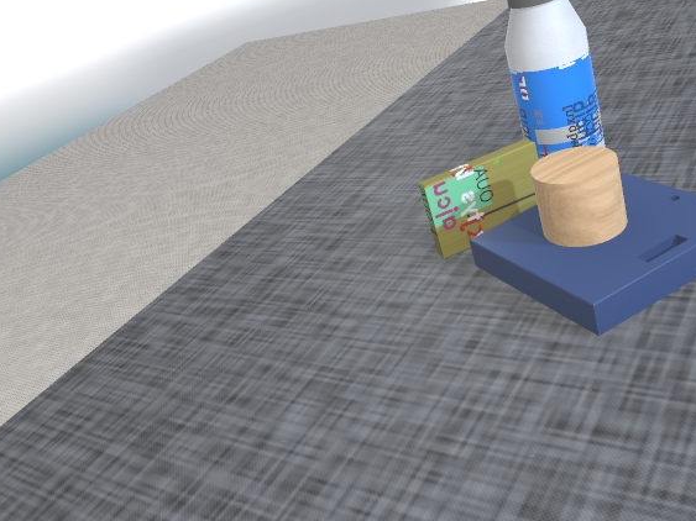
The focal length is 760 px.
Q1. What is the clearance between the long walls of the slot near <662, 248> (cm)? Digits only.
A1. 0.7

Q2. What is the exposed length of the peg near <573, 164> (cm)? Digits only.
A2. 3.1

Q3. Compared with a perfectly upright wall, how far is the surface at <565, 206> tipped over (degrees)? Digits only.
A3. 0

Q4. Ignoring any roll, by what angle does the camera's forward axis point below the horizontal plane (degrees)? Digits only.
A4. 27

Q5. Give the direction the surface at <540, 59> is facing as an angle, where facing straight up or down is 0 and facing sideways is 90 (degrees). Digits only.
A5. 90

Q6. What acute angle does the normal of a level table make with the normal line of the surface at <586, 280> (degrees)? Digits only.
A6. 0

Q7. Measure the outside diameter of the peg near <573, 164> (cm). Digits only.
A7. 3.7

